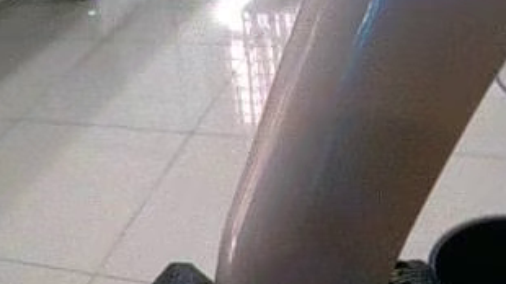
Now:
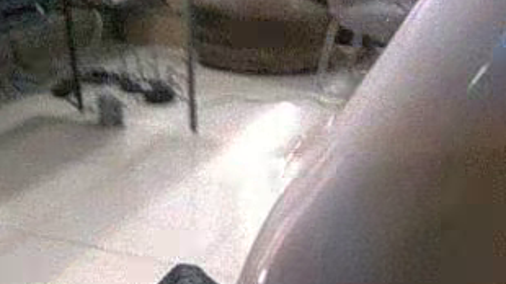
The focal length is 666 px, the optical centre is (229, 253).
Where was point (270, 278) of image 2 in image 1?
moved
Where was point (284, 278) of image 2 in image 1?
moved
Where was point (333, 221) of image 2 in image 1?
moved
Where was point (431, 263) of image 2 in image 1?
moved
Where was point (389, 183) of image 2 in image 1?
moved
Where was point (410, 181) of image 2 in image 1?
moved
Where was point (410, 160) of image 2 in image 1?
moved
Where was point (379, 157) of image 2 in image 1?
moved
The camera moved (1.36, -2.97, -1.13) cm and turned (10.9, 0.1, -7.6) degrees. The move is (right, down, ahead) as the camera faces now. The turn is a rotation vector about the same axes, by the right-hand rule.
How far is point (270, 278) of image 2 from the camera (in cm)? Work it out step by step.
Match in image 1: it moved, so can't triangulate
Depth ≈ 6.1 cm
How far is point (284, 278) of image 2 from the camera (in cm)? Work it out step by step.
Match in image 1: it moved, so can't triangulate
Depth ≈ 6.0 cm
